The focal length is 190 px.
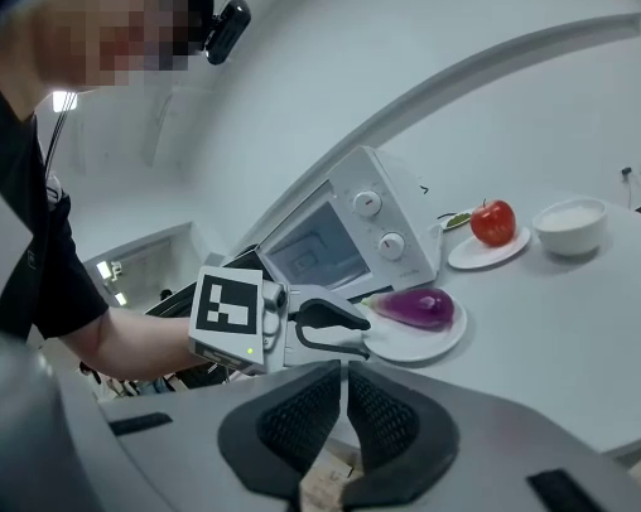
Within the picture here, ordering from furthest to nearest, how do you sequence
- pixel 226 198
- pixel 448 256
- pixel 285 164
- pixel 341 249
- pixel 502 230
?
pixel 226 198 → pixel 285 164 → pixel 341 249 → pixel 448 256 → pixel 502 230

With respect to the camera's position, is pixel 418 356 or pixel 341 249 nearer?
pixel 418 356

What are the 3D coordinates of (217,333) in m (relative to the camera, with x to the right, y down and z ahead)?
(-0.086, 0.062, 0.144)

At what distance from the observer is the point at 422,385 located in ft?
0.204

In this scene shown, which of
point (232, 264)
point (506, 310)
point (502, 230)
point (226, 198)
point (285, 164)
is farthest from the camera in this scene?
point (226, 198)

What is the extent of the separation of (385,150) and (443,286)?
1.293 meters

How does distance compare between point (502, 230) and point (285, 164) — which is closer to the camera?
point (502, 230)

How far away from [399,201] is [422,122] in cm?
124.6

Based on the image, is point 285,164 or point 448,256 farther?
point 285,164

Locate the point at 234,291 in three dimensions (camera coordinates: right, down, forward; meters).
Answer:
(-0.081, 0.032, 0.172)

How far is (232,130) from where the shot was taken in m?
1.786

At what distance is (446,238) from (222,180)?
7.896ft

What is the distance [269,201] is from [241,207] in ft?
1.545

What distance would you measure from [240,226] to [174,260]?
2734mm

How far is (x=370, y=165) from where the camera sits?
0.264 meters

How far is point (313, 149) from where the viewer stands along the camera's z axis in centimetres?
141.4

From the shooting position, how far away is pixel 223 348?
14.0cm

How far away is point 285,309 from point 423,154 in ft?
4.541

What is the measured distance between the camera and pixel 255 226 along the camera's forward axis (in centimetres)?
213.4

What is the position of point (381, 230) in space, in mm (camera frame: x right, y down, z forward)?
(98, -43, 296)

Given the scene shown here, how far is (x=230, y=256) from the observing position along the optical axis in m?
2.631

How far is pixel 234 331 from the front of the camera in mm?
151

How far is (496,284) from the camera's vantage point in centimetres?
18.6
